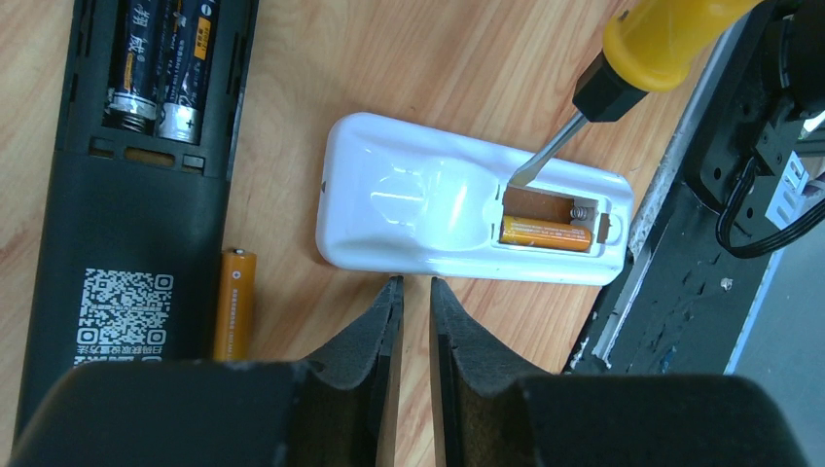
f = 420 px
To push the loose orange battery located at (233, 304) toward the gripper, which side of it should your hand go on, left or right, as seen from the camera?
left

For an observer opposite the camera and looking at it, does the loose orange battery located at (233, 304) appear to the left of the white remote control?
no

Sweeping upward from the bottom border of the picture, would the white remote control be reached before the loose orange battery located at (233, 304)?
no

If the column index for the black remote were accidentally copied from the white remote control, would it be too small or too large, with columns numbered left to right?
too large

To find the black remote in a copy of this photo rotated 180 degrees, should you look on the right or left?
right

